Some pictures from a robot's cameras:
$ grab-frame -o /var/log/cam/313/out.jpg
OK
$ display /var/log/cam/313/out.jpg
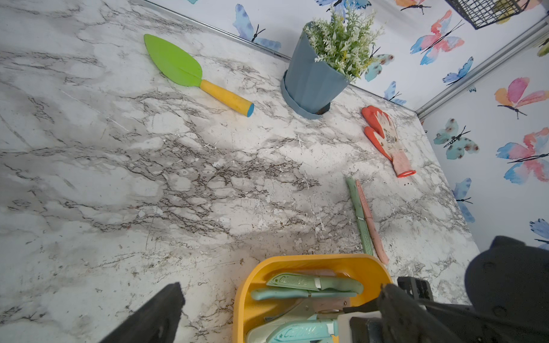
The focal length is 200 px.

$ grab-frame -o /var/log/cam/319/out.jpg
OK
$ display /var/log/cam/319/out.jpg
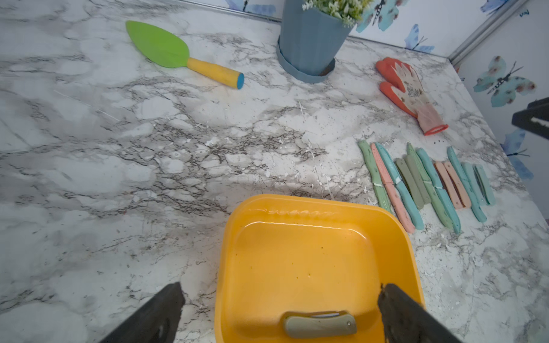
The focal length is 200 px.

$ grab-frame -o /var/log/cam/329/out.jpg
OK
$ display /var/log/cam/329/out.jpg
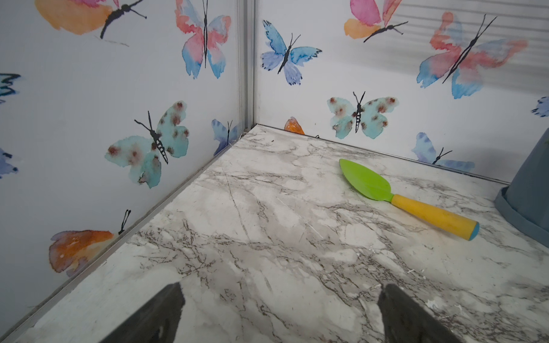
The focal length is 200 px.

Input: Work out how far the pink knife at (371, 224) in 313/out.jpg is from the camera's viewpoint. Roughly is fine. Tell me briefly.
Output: 415 mm from the camera.
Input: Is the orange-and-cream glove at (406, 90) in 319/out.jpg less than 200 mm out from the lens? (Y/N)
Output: N
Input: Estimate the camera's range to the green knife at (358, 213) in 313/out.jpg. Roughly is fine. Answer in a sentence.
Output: It's about 416 mm away.
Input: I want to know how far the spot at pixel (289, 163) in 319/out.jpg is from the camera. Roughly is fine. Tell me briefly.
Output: Roughly 339 mm from the viewpoint.
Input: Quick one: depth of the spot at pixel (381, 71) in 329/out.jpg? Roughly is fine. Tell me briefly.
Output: 425 mm.
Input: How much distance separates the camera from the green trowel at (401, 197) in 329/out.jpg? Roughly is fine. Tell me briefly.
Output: Estimated at 309 mm.
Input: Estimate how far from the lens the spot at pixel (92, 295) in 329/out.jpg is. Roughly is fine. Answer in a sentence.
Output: The spot at pixel (92, 295) in 329/out.jpg sits about 192 mm away.
